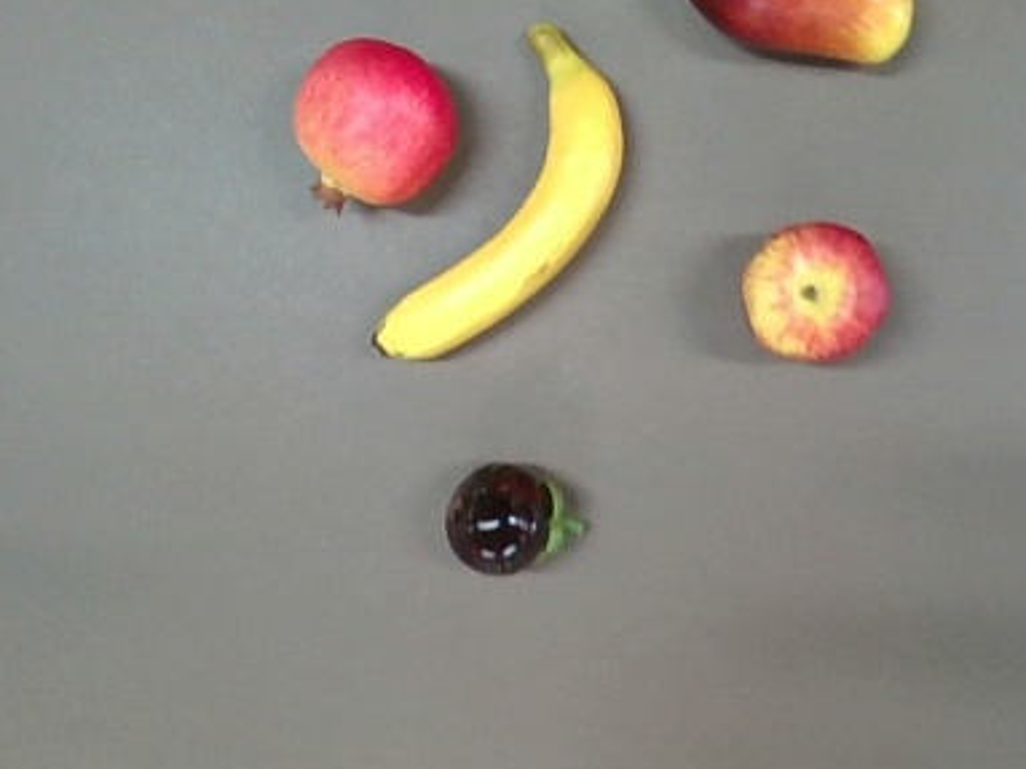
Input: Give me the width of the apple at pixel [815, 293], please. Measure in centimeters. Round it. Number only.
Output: 7
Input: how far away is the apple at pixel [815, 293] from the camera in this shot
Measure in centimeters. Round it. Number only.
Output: 50
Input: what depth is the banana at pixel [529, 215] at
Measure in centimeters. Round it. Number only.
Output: 53
